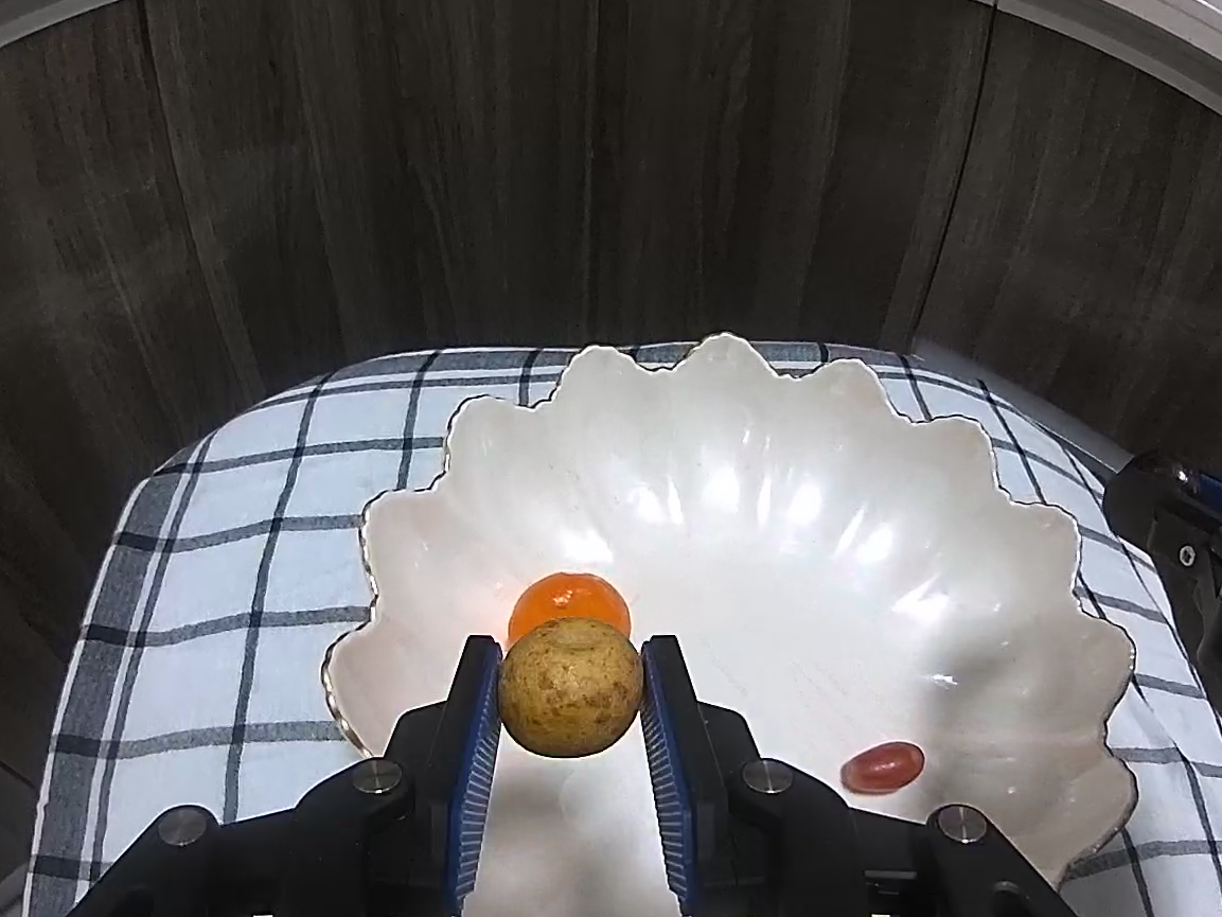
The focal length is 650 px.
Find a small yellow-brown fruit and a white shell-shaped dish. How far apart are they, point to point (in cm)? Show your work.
Small yellow-brown fruit: pixel (574, 674), depth ≈ 10.6 cm
White shell-shaped dish: pixel (839, 564), depth ≈ 27.9 cm
Offset in the image plane ≈ 12.3 cm
Depth offset = 27.9 - 10.6 = 17.3 cm
Total distance = √(offset in the image plane² + depth offset²) = √(12.3² + 17.3²) = 21.2 cm
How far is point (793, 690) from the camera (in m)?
0.237
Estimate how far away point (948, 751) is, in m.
0.210
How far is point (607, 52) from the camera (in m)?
0.561
